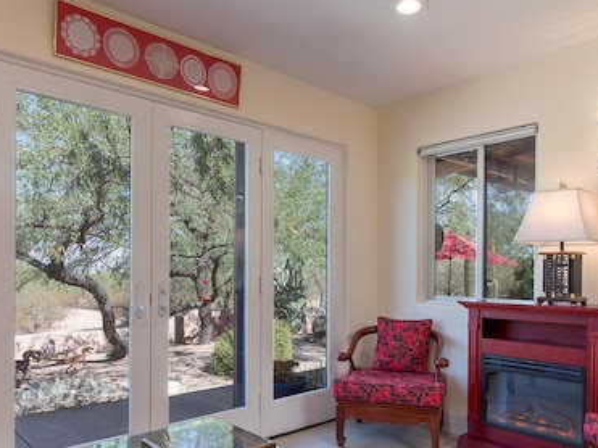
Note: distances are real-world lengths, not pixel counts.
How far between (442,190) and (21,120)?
2.95 m

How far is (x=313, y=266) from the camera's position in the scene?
385cm

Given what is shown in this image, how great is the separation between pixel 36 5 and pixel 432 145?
9.02ft

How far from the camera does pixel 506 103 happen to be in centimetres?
337

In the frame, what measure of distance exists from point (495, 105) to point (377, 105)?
113cm

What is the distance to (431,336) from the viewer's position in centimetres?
357

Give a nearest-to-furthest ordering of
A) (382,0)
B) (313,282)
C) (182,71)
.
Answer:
(382,0), (182,71), (313,282)

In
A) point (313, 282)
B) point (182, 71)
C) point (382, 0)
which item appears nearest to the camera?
point (382, 0)

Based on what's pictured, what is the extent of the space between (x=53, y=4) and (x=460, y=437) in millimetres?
3632

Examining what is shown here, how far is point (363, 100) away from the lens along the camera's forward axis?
416 centimetres

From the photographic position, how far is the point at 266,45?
10.6ft

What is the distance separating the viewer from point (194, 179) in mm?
3243

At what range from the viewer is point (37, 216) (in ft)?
8.70

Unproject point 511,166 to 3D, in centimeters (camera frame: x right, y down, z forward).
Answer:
(159, -42, 345)

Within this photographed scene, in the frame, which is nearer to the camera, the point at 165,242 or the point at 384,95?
the point at 165,242

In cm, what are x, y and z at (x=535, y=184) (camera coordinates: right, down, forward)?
(165, -27, 319)

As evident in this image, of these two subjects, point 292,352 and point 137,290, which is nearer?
point 137,290

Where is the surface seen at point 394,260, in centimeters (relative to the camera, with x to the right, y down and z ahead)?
(84, 32, 409)

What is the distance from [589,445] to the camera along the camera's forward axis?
89.7 inches

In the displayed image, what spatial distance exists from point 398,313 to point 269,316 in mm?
1192

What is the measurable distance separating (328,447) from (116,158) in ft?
7.70

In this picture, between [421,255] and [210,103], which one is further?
[421,255]

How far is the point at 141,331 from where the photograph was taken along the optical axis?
114 inches
